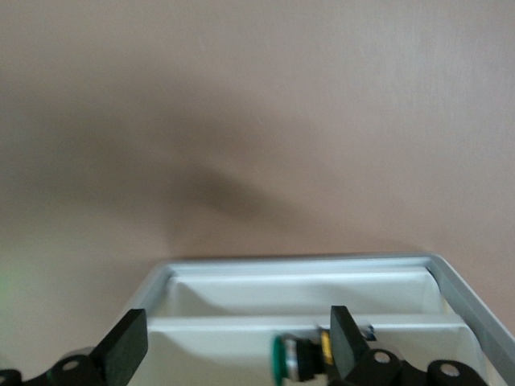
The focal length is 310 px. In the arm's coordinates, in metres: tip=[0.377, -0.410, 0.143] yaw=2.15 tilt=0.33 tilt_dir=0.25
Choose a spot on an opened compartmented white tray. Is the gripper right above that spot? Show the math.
Opened compartmented white tray: at (306, 277)
Where the gripper would land: (265, 201)
Gap right in the image ≈ 0.041 m
Gap up in the image ≈ -0.070 m
Image right, in the arm's axes = (cos(yaw), sin(yaw)) = (cos(2.15), sin(2.15)) = (-0.547, 0.837)
Image up, in the arm's axes = (-sin(yaw), cos(yaw)) = (-0.837, -0.547)
Move = gap right · image right + gap up · image up = 0.041 · (-0.547, 0.837) + (-0.070) · (-0.837, -0.547) = (0.036, 0.073) m
Goal = tip + move = (0.377, -0.410) + (0.036, 0.073) = (0.413, -0.337) m
Distance to move = √(0.036² + 0.073²) = 0.081 m
Lined up (within 0.02 m)? 0.081 ≥ 0.02, so no
